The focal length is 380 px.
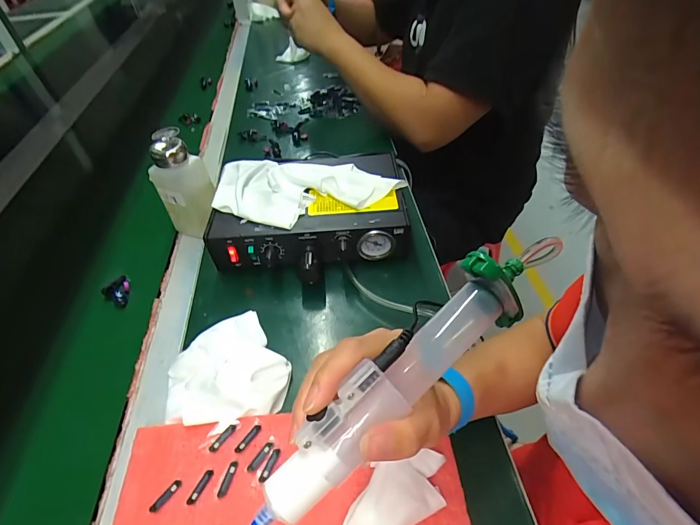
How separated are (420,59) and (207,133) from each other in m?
0.453

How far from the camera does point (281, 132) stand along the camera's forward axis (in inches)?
26.98

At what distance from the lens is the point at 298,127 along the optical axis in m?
0.697

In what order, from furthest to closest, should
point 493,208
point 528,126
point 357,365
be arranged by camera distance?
1. point 493,208
2. point 528,126
3. point 357,365

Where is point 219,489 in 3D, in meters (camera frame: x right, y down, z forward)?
(-0.103, 0.179, 0.303)

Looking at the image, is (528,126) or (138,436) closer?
(138,436)

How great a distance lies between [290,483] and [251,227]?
0.304 meters

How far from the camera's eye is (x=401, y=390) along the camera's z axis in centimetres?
20.0

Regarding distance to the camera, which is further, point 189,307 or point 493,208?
point 493,208

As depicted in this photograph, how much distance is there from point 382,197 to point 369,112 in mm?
269

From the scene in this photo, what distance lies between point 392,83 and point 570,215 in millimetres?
611

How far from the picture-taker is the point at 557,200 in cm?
90.5

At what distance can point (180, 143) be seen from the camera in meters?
0.446

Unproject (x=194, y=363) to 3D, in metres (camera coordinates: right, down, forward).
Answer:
(-0.151, 0.098, 0.371)

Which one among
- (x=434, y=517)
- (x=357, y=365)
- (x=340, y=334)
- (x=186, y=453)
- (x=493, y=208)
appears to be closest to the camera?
(x=357, y=365)

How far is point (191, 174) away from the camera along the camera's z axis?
470mm

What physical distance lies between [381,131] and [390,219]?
30.3 centimetres

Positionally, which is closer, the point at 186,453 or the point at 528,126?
the point at 186,453

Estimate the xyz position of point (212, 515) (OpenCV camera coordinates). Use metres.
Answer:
(-0.104, 0.192, 0.292)

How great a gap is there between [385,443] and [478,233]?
794mm

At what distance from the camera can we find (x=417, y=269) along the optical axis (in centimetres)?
48.1

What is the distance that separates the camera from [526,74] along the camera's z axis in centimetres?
60.5

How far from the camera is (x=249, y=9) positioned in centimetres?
105.8
